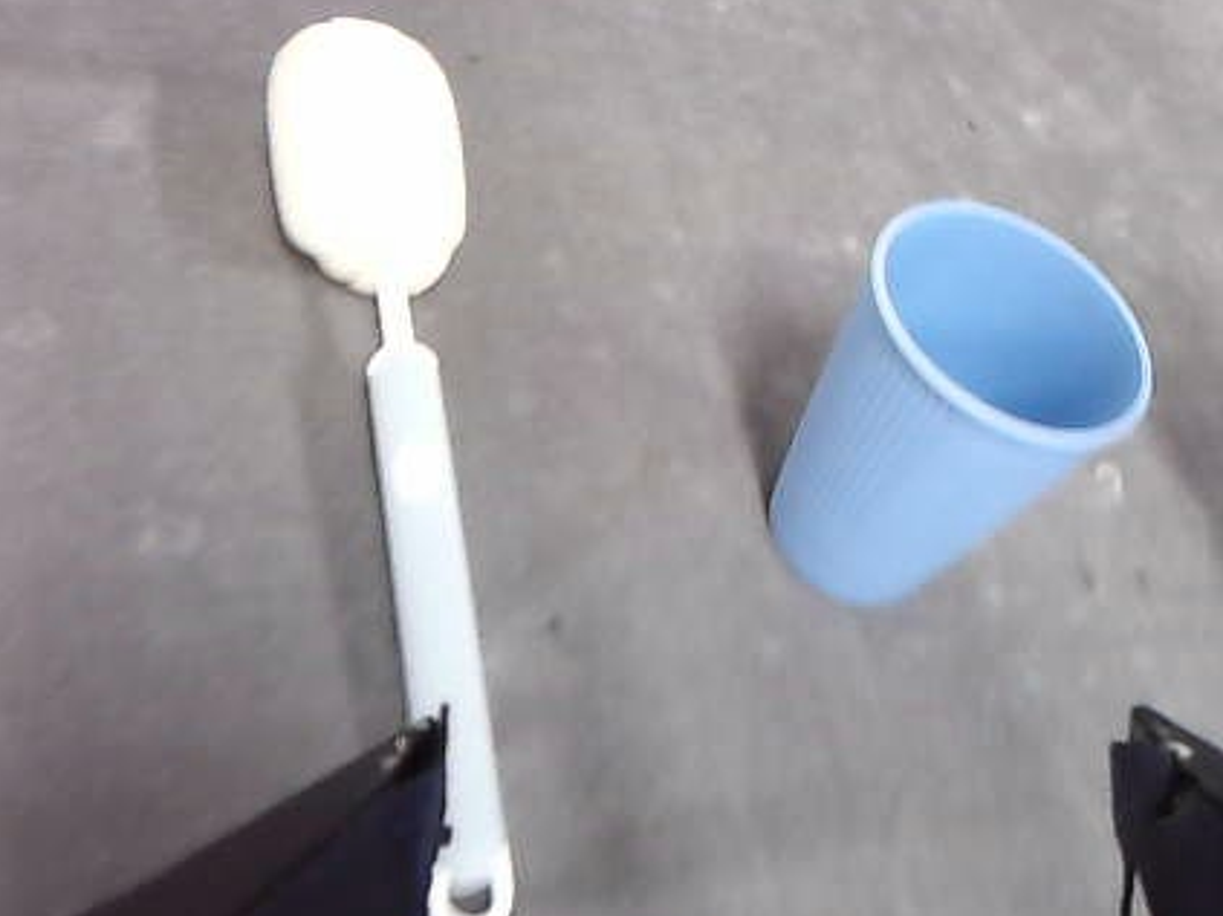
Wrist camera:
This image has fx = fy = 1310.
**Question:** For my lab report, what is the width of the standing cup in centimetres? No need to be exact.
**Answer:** about 7 centimeters

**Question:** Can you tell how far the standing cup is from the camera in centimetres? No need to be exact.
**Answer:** about 32 centimeters

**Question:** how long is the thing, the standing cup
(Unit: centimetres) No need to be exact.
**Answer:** about 12 centimeters

